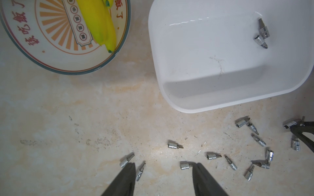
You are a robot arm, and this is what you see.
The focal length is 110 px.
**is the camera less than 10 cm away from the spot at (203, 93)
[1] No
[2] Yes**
[1]

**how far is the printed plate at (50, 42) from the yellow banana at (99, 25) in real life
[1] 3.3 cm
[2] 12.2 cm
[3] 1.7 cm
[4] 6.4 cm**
[2]

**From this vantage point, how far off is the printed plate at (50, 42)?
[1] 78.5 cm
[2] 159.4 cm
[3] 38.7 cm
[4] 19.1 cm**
[4]

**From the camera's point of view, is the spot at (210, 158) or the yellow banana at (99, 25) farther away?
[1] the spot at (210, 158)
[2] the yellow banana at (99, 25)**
[1]

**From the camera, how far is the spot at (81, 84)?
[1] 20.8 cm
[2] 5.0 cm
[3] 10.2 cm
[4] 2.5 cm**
[1]

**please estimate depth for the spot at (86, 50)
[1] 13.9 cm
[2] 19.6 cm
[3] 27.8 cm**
[2]

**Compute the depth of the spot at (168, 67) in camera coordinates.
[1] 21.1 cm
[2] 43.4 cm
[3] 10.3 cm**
[1]

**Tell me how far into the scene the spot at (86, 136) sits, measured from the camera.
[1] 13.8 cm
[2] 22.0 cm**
[2]

